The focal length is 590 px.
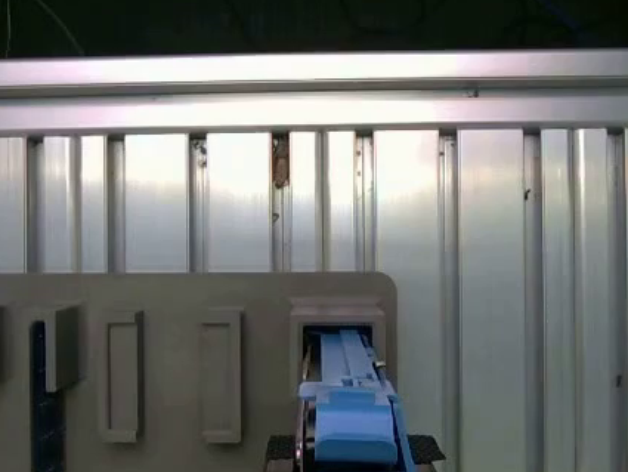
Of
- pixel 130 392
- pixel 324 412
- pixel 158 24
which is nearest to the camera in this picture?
pixel 324 412

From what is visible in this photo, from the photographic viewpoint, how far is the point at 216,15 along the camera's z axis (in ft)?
3.70

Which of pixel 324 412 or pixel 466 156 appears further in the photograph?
pixel 466 156

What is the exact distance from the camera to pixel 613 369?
11.11 inches

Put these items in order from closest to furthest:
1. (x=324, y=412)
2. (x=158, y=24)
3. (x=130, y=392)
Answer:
(x=324, y=412) < (x=130, y=392) < (x=158, y=24)

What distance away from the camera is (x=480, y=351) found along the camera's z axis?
0.922 feet

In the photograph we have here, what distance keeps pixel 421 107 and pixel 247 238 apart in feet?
0.34

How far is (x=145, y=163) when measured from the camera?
283 millimetres

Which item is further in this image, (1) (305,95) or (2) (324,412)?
(1) (305,95)

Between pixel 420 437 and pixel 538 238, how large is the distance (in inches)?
6.17

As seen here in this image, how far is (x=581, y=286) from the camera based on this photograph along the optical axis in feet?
0.92

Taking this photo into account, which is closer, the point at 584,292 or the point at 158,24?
the point at 584,292

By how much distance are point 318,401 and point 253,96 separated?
0.18m

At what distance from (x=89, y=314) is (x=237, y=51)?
0.94 metres

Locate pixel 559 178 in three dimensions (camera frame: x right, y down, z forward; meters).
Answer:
(0.118, -0.028, 0.281)

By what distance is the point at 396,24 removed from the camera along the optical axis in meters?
1.12

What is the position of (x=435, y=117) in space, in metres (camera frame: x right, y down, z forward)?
(0.058, -0.057, 0.282)

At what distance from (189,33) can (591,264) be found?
1011mm

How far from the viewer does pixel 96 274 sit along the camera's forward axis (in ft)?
0.90

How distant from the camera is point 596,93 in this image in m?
0.28

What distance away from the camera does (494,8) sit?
1.12 m

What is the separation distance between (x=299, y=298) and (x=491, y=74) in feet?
0.46

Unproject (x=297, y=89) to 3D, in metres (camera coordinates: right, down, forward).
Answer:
(-0.008, -0.071, 0.286)
